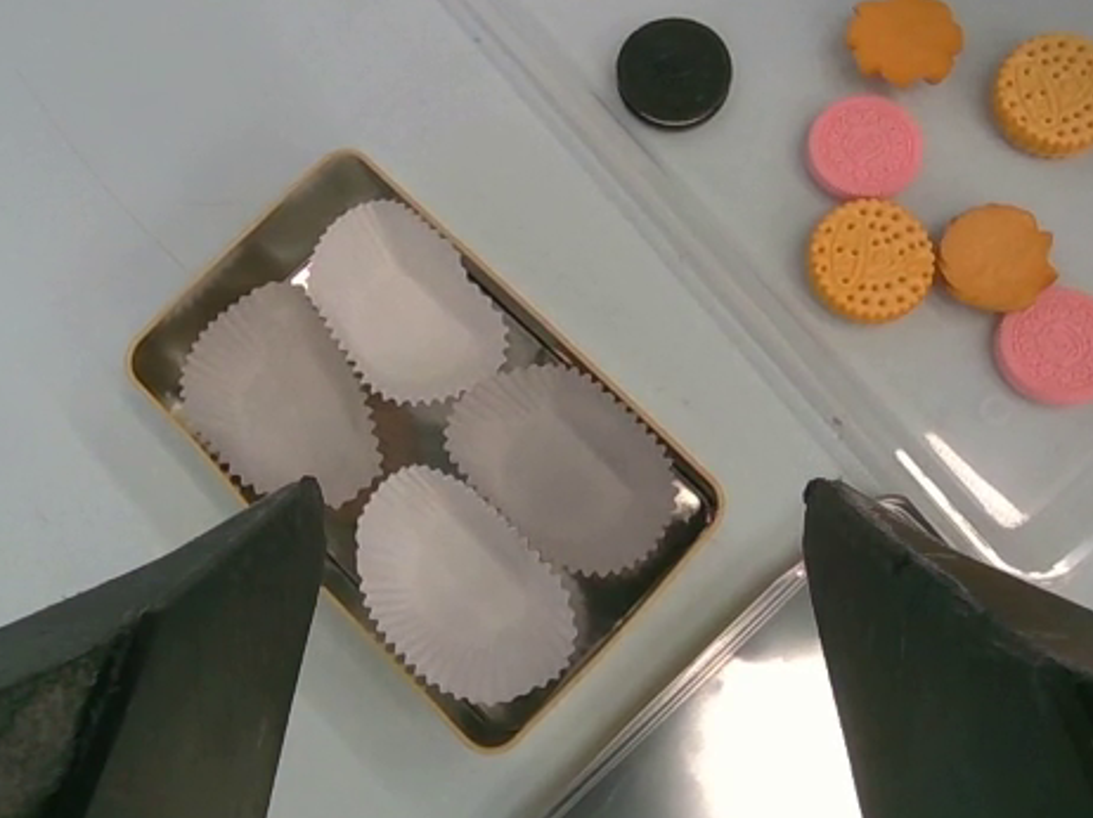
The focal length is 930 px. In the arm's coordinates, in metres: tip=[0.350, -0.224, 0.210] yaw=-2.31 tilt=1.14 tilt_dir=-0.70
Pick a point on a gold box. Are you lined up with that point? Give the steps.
Gold box: at (140, 362)
Where the gripper would land if lowered straight down: (611, 577)
Offset right in the image ≈ -0.163 m
Offset up in the image ≈ 0.075 m
Image right, in the arm's axes = (cos(yaw), sin(yaw)) = (cos(-2.31), sin(-2.31)) = (-0.674, -0.739)
Image up, in the arm's axes = (-sin(yaw), cos(yaw)) = (0.739, -0.674)
Move = offset right × image right + offset up × image up = -0.163 × (-0.674, -0.739) + 0.075 × (0.739, -0.674) = (0.165, 0.070) m
New position = tip + move = (0.350, -0.224) + (0.165, 0.070) = (0.515, -0.154) m
Distance to move = √(0.165² + 0.070²) = 0.179 m
Lined up (within 0.02 m)? 0.179 ≥ 0.02, so no
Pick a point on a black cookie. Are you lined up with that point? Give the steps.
Black cookie: at (675, 72)
Where the gripper would land if lowered straight down: (611, 577)
Offset right in the image ≈ 0.028 m
Offset up in the image ≈ 0.200 m
Image right, in the arm's axes = (cos(yaw), sin(yaw)) = (cos(-2.31), sin(-2.31)) = (-0.674, -0.739)
Image up, in the arm's axes = (-sin(yaw), cos(yaw)) = (0.739, -0.674)
Move = offset right × image right + offset up × image up = 0.028 × (-0.674, -0.739) + 0.200 × (0.739, -0.674) = (0.129, -0.155) m
New position = tip + move = (0.350, -0.224) + (0.129, -0.155) = (0.479, -0.379) m
Distance to move = √(0.129² + (-0.155)²) = 0.202 m
Lined up (within 0.02 m)? 0.202 ≥ 0.02, so no
